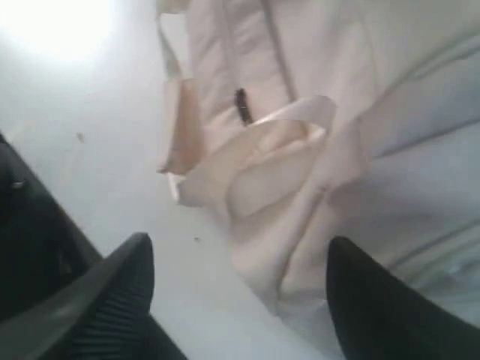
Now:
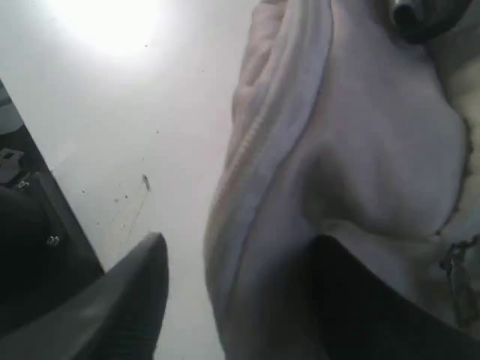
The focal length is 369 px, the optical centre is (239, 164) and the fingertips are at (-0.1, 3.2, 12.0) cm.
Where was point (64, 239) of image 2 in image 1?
[25, 184]
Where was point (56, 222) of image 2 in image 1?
[18, 174]
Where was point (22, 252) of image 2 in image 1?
out of view
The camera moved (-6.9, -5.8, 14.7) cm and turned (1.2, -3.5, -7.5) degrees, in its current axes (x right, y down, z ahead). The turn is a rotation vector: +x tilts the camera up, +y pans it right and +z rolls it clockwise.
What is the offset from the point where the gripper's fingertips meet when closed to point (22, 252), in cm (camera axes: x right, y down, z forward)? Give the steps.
Same point in image 1: out of view, so can't triangulate
Estimated depth ≈ 28.0 cm
Right of the camera ≈ -16.3 cm
Down from the camera ≈ 6.6 cm
Offset = (right, down, depth) - fingertips = (-16.3, 6.6, 28.0) - (-0.1, 3.2, 12.0) = (-16.2, 3.4, 16.0) cm
Between the fingers? no
